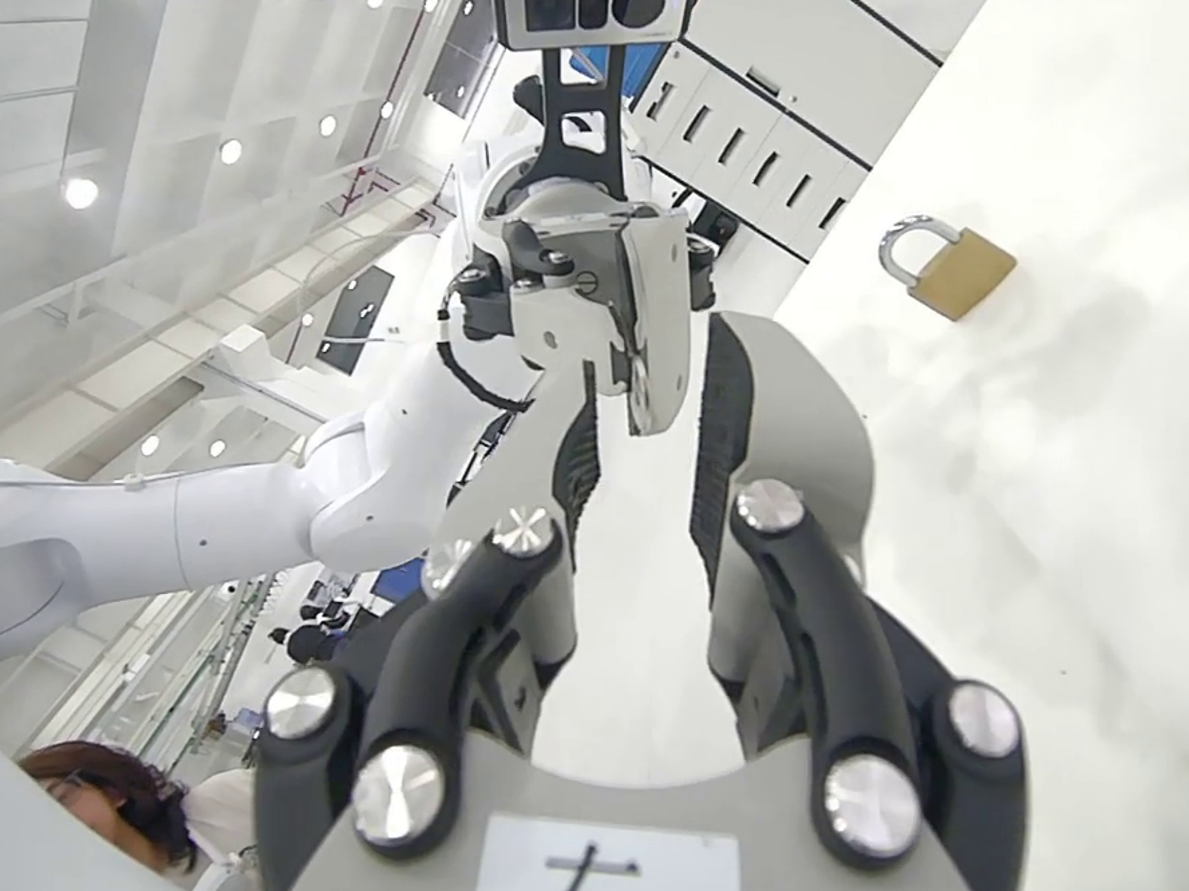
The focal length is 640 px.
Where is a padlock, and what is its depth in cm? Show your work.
Position in the image: (968, 265)
Opposite edges: (917, 300), (962, 230)
Apparent size = √((962 − 917)² + (300 − 230)²) = 83 px
Real size ≈ 4.1 cm
Distance = focal length × real size ÷ apparent size = 640 × 4.1 ÷ 83 = 31.6 cm
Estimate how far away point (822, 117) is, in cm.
174.1
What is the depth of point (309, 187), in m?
5.789
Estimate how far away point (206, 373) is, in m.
4.934
